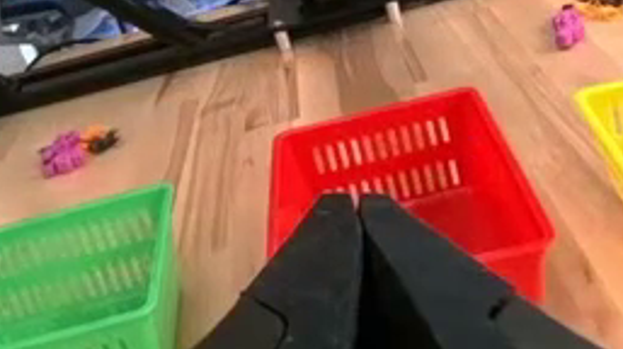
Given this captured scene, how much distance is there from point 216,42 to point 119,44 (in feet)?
0.426

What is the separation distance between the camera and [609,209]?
15.67 inches

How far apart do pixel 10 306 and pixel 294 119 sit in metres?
0.244

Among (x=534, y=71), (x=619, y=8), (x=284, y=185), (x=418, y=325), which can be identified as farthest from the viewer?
(x=619, y=8)

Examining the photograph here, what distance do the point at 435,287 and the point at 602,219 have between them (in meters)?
0.342

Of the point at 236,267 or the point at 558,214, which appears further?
the point at 236,267

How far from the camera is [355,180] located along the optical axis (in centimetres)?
44.3

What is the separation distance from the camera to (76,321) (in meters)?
0.438

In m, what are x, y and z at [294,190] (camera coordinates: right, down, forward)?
(-0.009, 0.007, 0.412)

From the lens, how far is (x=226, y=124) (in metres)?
0.619

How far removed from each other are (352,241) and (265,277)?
13 mm

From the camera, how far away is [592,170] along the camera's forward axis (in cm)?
43.1

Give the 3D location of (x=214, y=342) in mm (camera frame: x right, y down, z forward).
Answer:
(-8, 14, 66)

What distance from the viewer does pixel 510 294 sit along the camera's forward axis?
7.7 centimetres

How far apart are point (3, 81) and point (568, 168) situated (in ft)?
1.858

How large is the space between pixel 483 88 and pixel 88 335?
0.337 m

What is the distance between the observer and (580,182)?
425mm

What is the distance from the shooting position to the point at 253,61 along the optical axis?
72.7 cm

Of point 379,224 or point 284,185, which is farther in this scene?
point 284,185

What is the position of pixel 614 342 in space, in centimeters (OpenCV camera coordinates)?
(12.0, 6.6, 32.3)

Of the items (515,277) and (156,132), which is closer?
(515,277)

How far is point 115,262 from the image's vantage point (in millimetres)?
434

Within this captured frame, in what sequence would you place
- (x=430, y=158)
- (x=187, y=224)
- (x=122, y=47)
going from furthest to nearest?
(x=122, y=47) > (x=187, y=224) > (x=430, y=158)
